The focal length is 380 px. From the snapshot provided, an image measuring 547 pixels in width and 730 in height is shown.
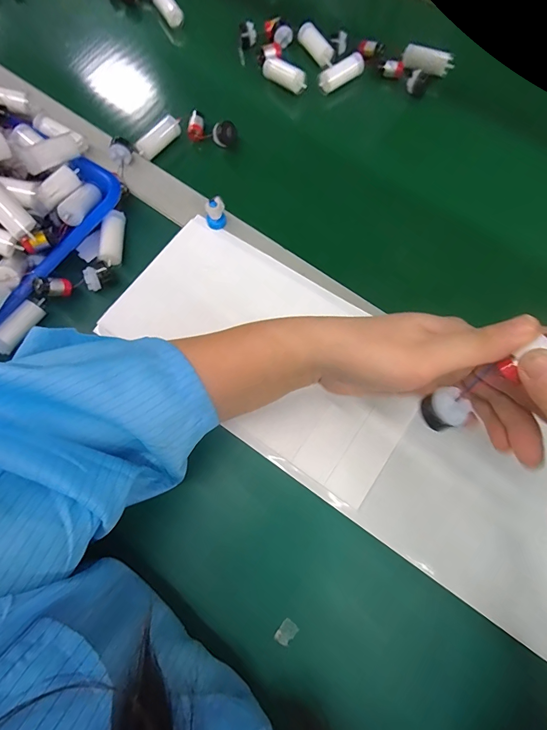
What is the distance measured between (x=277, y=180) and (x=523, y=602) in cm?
47.2

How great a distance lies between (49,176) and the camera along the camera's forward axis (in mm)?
339

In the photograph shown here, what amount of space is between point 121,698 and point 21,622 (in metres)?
0.064

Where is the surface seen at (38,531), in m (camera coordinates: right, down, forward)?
(-0.116, 0.082, 0.187)

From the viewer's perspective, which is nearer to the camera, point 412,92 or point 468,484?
point 468,484

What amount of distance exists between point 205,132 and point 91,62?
101.9 centimetres

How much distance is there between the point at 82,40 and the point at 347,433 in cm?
131.9

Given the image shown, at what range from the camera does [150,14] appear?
0.512 meters

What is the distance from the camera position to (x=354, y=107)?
0.450m

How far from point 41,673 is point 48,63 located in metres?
1.406

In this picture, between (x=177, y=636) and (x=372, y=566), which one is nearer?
(x=177, y=636)

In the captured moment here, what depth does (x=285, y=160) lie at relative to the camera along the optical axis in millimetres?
457

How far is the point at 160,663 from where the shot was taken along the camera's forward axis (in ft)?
0.666

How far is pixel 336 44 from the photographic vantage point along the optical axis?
1.423 feet

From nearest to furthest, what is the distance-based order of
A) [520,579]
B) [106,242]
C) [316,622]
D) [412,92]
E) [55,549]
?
[55,549] < [520,579] < [316,622] < [106,242] < [412,92]

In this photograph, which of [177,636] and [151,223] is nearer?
[177,636]

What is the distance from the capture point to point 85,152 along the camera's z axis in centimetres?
39.7

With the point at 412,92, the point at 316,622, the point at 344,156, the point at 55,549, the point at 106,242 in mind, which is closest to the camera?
the point at 55,549

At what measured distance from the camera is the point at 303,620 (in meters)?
0.313

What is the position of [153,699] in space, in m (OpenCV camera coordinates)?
(-0.060, 0.166, 0.187)

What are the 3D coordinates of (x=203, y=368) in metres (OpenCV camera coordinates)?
(-0.043, 0.002, 0.231)

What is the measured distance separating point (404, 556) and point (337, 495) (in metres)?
0.063

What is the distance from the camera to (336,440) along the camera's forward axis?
0.297 meters
